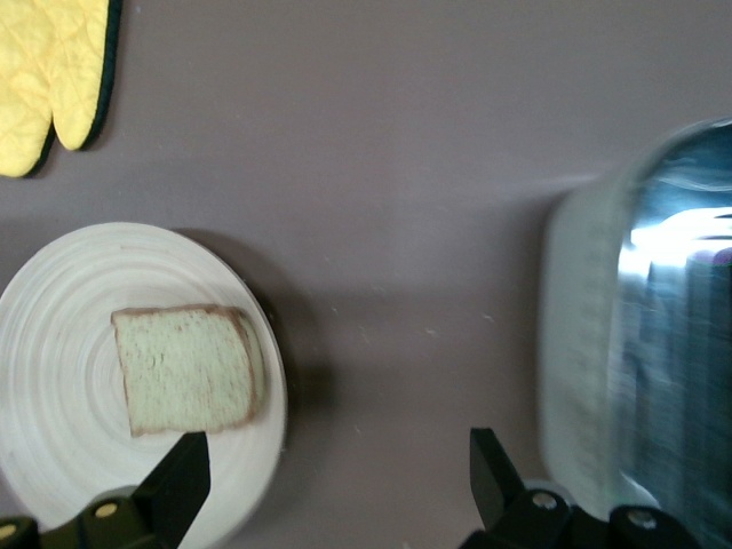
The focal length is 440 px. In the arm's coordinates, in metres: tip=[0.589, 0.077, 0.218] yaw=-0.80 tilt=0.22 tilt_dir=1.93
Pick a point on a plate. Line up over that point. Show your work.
Plate: pixel (70, 451)
Where the gripper would land: (406, 338)
Offset right in the picture ≈ -0.326 m
Offset up in the picture ≈ -0.113 m
Picture right, in the arm's axes = (cos(yaw), sin(yaw)) = (cos(-0.80), sin(-0.80)) = (0.697, -0.717)
Picture up, in the arm's axes = (-sin(yaw), cos(yaw)) = (0.717, 0.697)
Move = offset right × picture right + offset up × picture up = -0.326 × (0.697, -0.717) + (-0.113) × (0.717, 0.697) = (-0.308, 0.155) m
New position = tip + move = (0.589, 0.077) + (-0.308, 0.155) = (0.281, 0.232) m
Distance to move = √((-0.308)² + 0.155²) = 0.345 m
Lined up already (within 0.02 m)? 0.345 ≥ 0.02, so no
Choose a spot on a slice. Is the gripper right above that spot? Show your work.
Slice: pixel (191, 363)
Where the gripper would land: (406, 338)
Offset right in the picture ≈ -0.186 m
Offset up in the picture ≈ -0.020 m
Picture right, in the arm's axes = (cos(yaw), sin(yaw)) = (cos(-0.80), sin(-0.80)) = (0.697, -0.717)
Picture up, in the arm's axes = (-sin(yaw), cos(yaw)) = (0.717, 0.697)
Move = offset right × picture right + offset up × picture up = -0.186 × (0.697, -0.717) + (-0.020) × (0.717, 0.697) = (-0.144, 0.119) m
New position = tip + move = (0.589, 0.077) + (-0.144, 0.119) = (0.445, 0.196) m
Distance to move = √((-0.144)² + 0.119²) = 0.187 m
Lined up (within 0.02 m)? 0.187 ≥ 0.02, so no
